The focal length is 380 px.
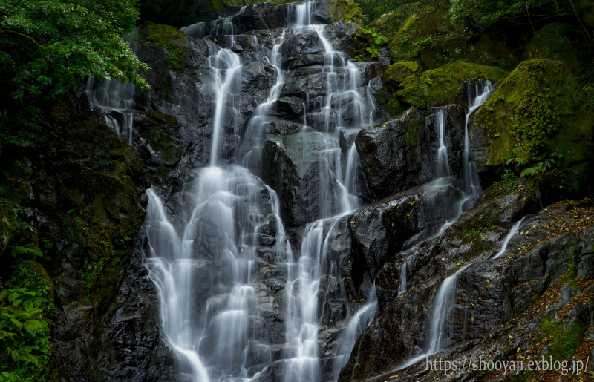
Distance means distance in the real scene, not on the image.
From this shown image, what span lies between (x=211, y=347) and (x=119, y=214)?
394cm

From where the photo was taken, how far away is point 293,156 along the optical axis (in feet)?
40.7

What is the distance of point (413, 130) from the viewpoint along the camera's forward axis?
1130cm

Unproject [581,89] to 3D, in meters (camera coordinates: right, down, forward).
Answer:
(6.73, -2.41, 9.04)

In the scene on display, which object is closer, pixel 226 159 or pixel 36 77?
pixel 36 77

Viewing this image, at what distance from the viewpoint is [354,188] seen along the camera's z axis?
11.8 m

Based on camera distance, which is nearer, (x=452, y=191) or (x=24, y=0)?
(x=24, y=0)

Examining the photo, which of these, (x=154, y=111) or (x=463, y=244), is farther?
(x=154, y=111)

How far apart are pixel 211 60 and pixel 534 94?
12.7 meters

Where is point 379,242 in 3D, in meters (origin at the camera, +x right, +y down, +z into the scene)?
(2.02, 1.27, 9.33)

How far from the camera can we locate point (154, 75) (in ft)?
49.1

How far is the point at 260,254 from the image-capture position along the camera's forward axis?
11.0 metres

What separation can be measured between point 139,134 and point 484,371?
11.9 metres

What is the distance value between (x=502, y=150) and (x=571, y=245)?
3.88 metres

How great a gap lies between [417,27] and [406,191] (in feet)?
32.3

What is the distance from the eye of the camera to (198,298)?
32.8ft

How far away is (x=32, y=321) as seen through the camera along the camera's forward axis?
660cm

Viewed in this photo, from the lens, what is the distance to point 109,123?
12.4m

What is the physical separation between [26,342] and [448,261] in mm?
7988

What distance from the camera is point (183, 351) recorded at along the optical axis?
8.98 meters

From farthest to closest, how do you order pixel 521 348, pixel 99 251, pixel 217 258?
pixel 217 258
pixel 99 251
pixel 521 348

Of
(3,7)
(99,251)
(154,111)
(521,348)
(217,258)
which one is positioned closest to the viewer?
(521,348)

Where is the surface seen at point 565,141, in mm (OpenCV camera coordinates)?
(6065, -1124, 8625)
